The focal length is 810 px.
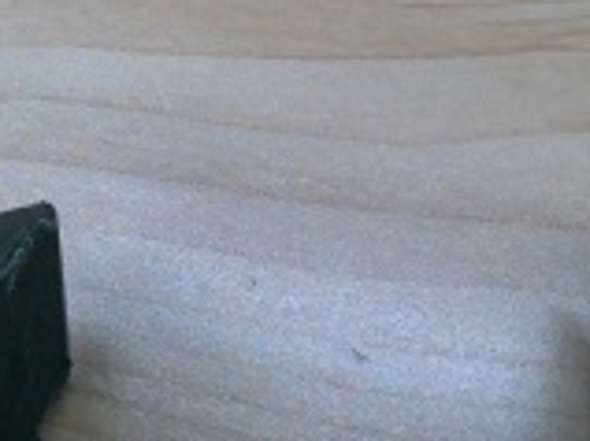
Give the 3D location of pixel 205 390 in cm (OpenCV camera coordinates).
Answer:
(-1.1, 2.2, 10.2)

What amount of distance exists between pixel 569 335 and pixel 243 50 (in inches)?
2.57

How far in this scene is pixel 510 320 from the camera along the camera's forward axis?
0.353 feet

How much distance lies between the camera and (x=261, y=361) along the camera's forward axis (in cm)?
10.4

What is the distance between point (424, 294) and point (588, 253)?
0.024 meters

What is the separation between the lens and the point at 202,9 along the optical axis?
0.133 m

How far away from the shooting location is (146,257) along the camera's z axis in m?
0.111

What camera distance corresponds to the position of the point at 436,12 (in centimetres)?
13.4

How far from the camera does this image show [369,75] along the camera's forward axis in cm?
12.7

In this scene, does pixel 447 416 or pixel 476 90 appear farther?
pixel 476 90

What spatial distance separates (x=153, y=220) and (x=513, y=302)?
5.1 centimetres

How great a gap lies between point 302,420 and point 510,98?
60 millimetres

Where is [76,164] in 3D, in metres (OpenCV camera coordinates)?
(-0.032, -0.008, 0.118)

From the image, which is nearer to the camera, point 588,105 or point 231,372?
point 231,372

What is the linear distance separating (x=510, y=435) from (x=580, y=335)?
17 mm

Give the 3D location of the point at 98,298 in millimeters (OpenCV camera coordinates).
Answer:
(-26, 11, 107)

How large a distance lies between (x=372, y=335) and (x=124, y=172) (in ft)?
0.141

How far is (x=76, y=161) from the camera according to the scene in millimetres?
118

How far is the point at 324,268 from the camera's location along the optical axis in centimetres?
11.1

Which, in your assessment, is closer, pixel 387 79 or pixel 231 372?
pixel 231 372

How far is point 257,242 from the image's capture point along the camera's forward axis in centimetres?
11.2
